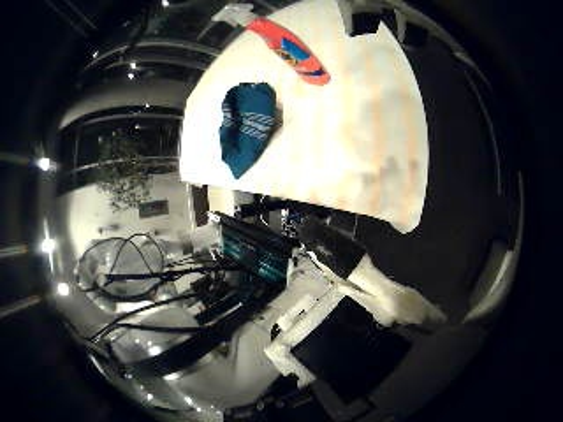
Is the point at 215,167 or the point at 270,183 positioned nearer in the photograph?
the point at 270,183

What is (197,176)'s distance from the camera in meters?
0.81

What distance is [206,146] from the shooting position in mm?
674

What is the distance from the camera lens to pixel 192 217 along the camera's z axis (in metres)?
3.13

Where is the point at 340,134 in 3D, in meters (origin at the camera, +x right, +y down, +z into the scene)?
(0.128, -0.158, 0.258)

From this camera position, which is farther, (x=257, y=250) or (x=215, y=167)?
(x=215, y=167)

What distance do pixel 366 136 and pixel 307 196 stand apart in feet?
0.64

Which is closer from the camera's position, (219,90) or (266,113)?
(266,113)

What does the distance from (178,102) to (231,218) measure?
9.577 feet

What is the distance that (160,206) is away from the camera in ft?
8.13

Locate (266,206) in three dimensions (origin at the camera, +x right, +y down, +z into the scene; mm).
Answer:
(-65, -2, 599)

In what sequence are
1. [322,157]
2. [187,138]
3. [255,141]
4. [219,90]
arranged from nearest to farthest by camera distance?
[322,157] < [255,141] < [219,90] < [187,138]

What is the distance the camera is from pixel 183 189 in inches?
114.92

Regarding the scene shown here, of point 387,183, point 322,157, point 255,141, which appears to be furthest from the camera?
point 255,141

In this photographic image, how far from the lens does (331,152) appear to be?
27.9 centimetres

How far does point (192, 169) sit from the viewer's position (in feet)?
2.88

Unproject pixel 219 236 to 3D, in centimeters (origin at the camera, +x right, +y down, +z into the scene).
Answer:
(-26.0, 12.4, 53.1)

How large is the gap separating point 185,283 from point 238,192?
11.711 feet

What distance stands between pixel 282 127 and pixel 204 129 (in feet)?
2.03

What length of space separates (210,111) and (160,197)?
9.905 feet

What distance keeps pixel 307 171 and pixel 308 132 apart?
9.7 centimetres

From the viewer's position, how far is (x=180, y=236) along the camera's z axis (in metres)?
0.43

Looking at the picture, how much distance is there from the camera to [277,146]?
37.2 centimetres
